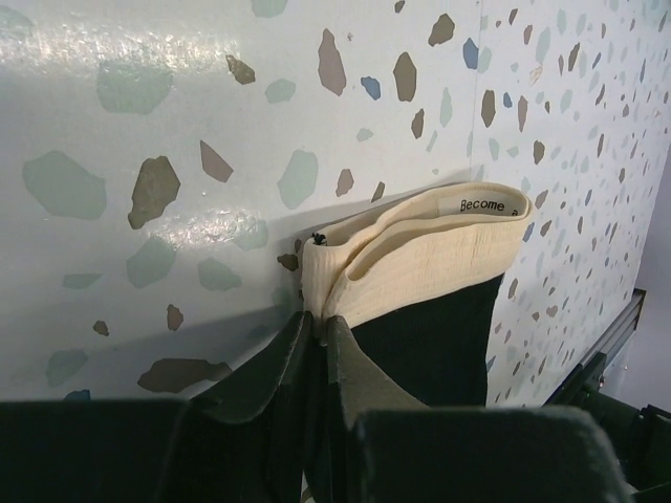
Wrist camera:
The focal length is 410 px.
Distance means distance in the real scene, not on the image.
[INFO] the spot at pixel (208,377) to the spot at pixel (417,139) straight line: 13 cm
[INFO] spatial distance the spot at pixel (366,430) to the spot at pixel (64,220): 10 cm
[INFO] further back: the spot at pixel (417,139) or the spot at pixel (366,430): the spot at pixel (417,139)
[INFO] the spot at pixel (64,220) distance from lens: 10 cm
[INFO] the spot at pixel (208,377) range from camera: 14 cm
